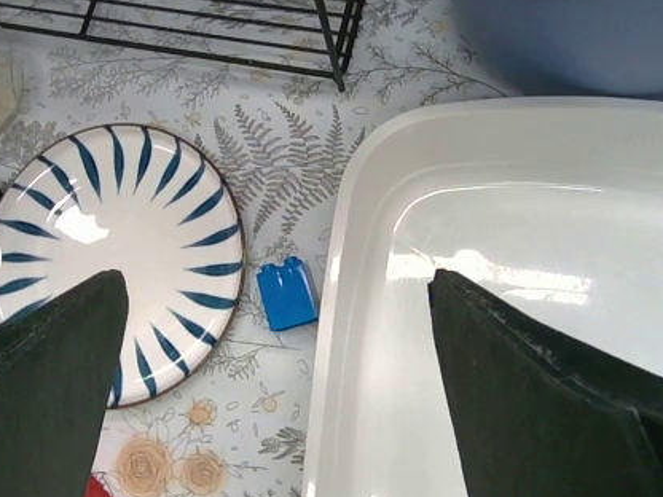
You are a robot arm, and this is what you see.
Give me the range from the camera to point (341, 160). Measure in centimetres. 44.1 cm.
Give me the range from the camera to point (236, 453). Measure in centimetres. 42.2 cm.
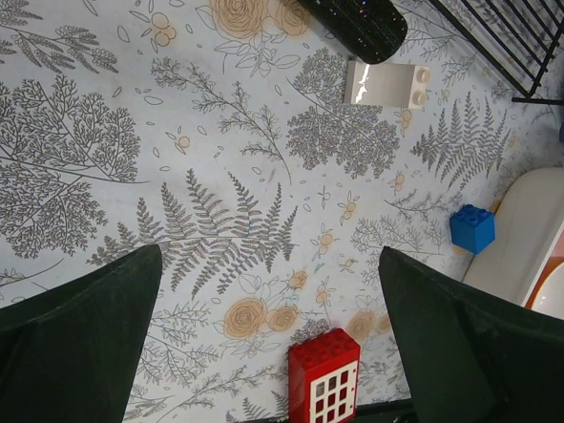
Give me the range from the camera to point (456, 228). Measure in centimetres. 42.0 cm.
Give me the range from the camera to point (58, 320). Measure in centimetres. 7.9 cm.
